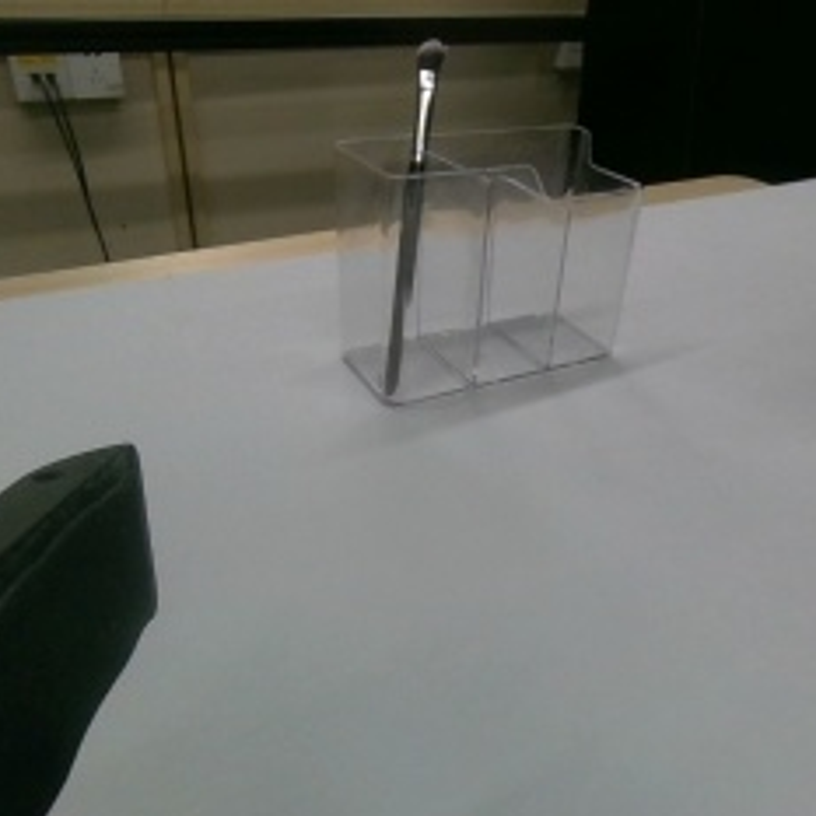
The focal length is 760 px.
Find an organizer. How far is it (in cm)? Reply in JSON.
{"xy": [506, 313], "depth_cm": 33.4}
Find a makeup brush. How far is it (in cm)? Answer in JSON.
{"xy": [429, 54], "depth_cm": 32.9}
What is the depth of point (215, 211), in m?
1.54
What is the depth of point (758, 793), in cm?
18.9
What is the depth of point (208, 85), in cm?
142.1
